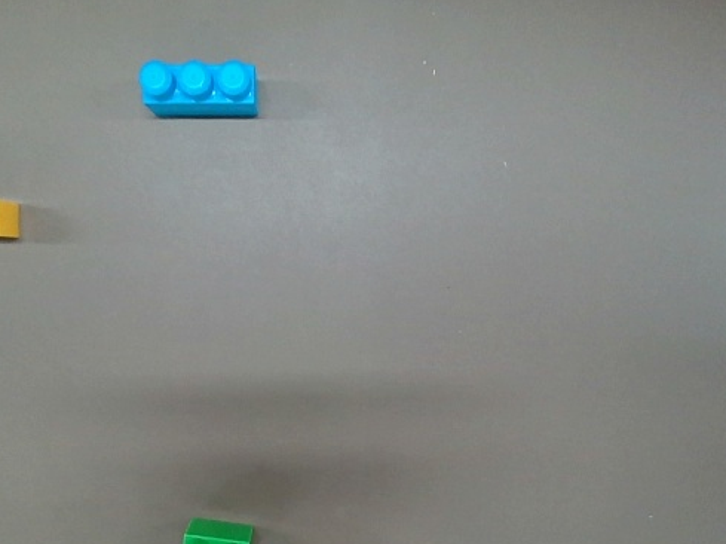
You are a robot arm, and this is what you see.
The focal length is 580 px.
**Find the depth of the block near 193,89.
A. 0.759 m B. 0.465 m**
B. 0.465 m

